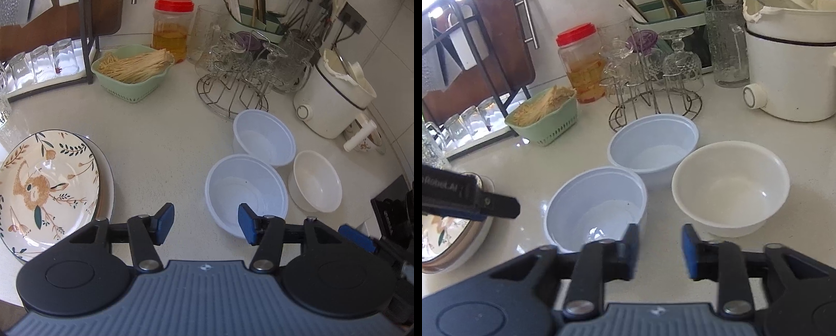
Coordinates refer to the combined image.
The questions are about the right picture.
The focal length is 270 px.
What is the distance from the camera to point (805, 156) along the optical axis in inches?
11.56

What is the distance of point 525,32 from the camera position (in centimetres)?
53.6

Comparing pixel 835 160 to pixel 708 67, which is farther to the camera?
pixel 708 67

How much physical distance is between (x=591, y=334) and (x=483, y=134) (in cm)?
67.4

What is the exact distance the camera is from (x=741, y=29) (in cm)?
36.7

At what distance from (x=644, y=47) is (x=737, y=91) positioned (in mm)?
191

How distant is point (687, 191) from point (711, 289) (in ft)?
0.34

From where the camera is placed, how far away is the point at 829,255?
19.4 centimetres

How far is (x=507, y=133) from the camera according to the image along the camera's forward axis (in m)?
0.57

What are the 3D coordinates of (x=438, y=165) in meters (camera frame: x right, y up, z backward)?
(-0.473, 0.005, -0.543)

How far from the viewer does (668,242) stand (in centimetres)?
27.1

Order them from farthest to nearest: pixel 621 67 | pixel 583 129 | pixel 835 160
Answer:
1. pixel 583 129
2. pixel 621 67
3. pixel 835 160

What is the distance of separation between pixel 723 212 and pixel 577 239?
16.5 cm

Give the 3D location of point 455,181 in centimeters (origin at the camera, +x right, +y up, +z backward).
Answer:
(-11.8, -1.0, -15.4)

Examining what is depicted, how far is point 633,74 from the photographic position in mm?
446

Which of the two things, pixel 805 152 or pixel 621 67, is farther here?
pixel 621 67

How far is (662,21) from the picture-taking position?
46.1 centimetres
